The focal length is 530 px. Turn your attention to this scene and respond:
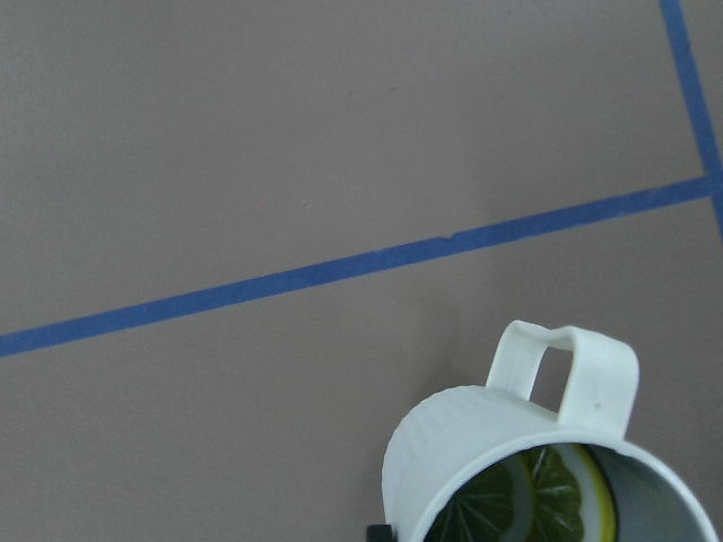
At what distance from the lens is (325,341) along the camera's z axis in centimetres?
24.8

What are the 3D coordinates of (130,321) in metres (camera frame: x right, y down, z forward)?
(-0.110, 0.022, 0.249)

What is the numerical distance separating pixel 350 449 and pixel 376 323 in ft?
0.197

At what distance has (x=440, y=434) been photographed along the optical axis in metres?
0.197

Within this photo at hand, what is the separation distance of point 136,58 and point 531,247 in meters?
0.214

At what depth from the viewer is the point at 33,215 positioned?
252mm

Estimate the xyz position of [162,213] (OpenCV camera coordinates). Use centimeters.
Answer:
(-9.6, -2.9, 25.2)

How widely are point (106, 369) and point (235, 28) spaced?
17.6 cm

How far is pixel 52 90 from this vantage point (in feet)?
0.841

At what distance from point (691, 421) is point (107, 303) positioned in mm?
281

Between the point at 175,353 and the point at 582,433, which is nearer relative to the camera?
the point at 582,433

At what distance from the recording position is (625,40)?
0.259m

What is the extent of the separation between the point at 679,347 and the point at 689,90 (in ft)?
0.412

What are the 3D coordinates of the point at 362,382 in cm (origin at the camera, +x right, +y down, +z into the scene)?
(0.0, 5.1, 24.7)

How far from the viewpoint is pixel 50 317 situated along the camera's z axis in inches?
9.80

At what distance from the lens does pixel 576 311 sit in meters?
0.250

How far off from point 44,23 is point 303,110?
0.136m

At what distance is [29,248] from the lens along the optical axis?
25.1cm

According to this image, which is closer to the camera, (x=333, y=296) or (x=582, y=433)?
(x=582, y=433)

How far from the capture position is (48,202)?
25.3 cm

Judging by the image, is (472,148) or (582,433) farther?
(472,148)
